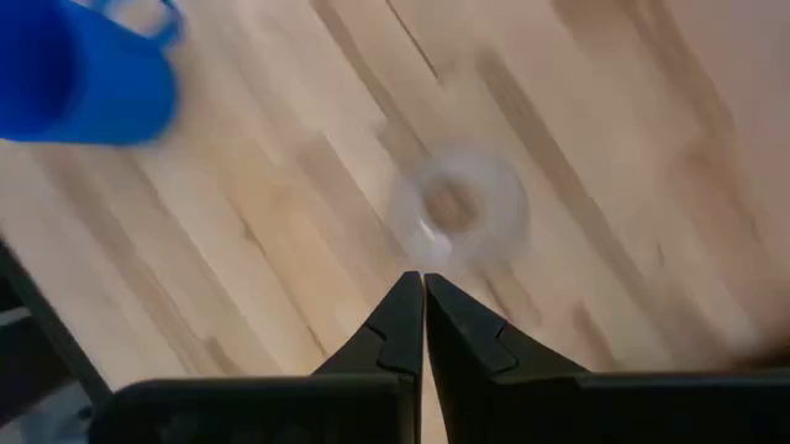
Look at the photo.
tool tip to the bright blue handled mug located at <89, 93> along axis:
5 in.
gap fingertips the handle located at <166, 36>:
11 in.
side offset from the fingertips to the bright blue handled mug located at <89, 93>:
7 in left.
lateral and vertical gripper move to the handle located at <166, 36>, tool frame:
7 in left, 3 in up.
